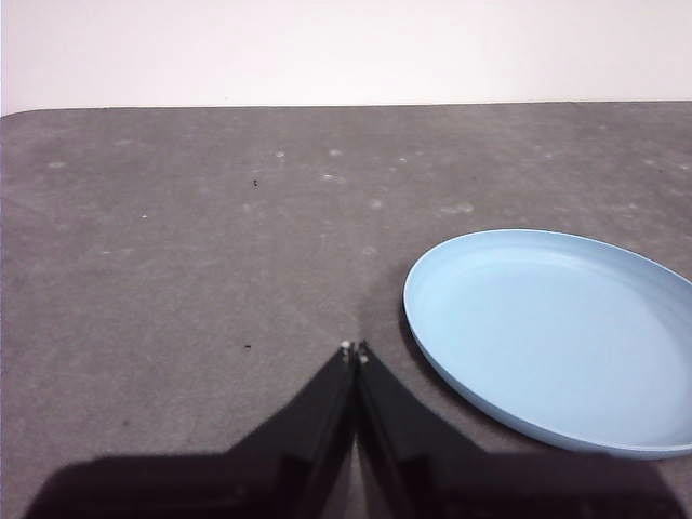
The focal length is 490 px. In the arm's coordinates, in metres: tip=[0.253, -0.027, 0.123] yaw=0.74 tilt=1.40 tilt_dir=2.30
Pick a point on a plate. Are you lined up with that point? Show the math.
Plate: pixel (557, 336)
Where the gripper would land if lowered straight down: below the image
Offset right in the image: about 0.134 m
Offset up in the image: about 0.148 m
Image right, in the arm's axes = (cos(yaw), sin(yaw)) = (cos(0.74), sin(0.74)) = (0.738, 0.674)
Image up, in the arm's axes = (-sin(yaw), cos(yaw)) = (-0.674, 0.738)
Move = offset right * image right + offset up * image up = 0.134 * (0.738, 0.674) + 0.148 * (-0.674, 0.738) = (-0.001, 0.200) m
New position = tip + move = (0.253, -0.027) + (-0.001, 0.200) = (0.252, 0.173) m
Distance to move = sqrt((-0.001)^2 + 0.200^2) = 0.200 m
Lined up (within 0.02 m)? 0.200 >= 0.02, so no
